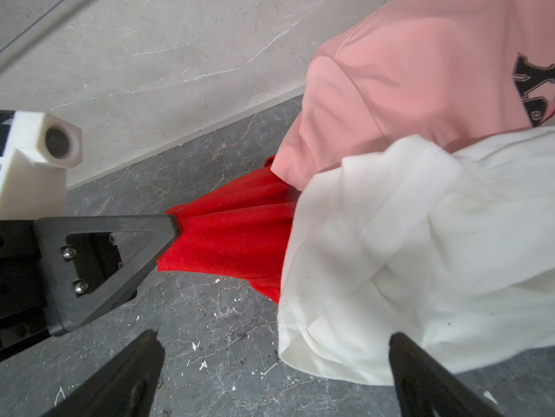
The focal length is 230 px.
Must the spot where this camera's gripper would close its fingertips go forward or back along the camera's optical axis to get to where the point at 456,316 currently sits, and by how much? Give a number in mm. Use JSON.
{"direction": "forward", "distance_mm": 43}

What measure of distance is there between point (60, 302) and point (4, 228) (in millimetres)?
48

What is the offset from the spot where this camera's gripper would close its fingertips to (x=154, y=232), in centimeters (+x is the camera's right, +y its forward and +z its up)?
(-8.0, 6.0, 3.5)

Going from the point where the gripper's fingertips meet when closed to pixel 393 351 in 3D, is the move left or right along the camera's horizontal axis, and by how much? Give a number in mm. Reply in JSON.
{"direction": "right", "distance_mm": 47}

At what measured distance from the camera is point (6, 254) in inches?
4.81

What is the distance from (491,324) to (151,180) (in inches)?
19.50

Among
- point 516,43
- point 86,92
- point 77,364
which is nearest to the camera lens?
point 516,43

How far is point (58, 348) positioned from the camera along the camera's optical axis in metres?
0.37

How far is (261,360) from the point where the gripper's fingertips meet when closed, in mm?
188

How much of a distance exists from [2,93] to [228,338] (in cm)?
52.7

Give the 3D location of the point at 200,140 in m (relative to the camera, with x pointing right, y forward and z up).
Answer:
(-0.147, 0.439, 0.121)

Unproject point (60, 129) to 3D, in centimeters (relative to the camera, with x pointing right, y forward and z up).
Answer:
(-15.7, 16.7, 5.4)

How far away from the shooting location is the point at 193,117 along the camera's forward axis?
45.1 centimetres

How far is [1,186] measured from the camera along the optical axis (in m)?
0.14

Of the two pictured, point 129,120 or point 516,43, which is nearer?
point 516,43

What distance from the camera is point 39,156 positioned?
150 millimetres

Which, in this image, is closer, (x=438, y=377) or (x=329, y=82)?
(x=438, y=377)

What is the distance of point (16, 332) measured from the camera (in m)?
0.12

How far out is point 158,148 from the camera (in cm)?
48.1

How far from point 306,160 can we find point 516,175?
136 millimetres

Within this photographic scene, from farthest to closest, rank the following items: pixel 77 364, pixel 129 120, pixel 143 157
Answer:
pixel 143 157, pixel 129 120, pixel 77 364

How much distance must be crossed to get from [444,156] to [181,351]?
330mm

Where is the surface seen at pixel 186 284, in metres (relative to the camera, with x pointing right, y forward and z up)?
(-0.129, 0.326, -0.100)

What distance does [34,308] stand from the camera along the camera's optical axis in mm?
132

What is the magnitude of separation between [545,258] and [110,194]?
2.015 feet

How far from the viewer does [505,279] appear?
0.427 feet
